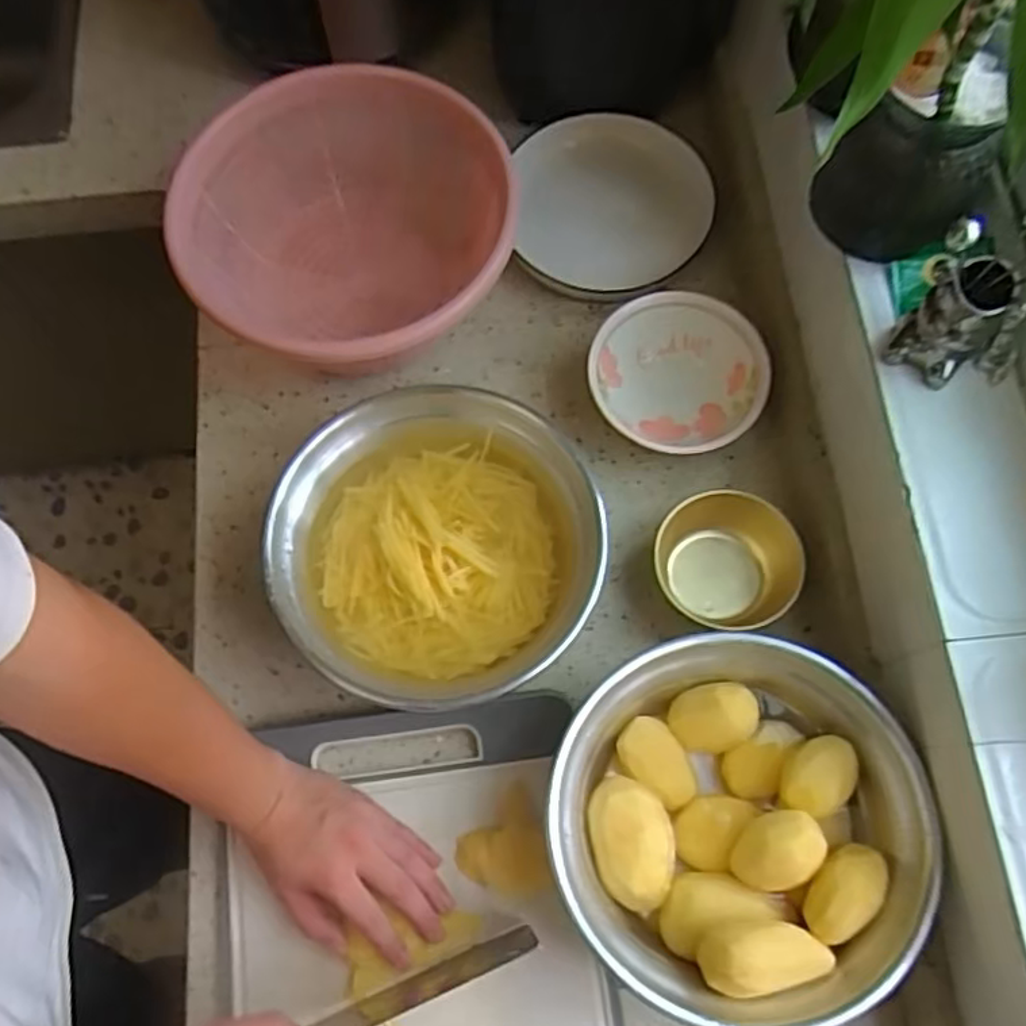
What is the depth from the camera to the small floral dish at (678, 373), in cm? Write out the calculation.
Edges: (586, 373), (772, 373)
Physical span across the line of sight ≈ 16.4 cm
Span in the image = 772 - 586 = 186 px
Focal length ≈ 790 px
Depth = focal length · physical span / span in the image = 790 · 16.4 / 186 = 69.7 cm
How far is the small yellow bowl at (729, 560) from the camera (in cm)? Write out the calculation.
Edges: (652, 560), (806, 560)
Physical span across the line of sight ≈ 12.6 cm
Span in the image = 806 - 652 = 154 px
Depth = focal length · physical span / span in the image = 790 · 12.6 / 154 = 64.6 cm
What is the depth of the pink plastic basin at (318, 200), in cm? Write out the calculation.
Edges: (162, 217), (515, 217)
Physical span across the line of sight ≈ 31.8 cm
Span in the image = 515 - 162 = 353 px
Depth = focal length · physical span / span in the image = 790 · 31.8 / 353 = 71.2 cm
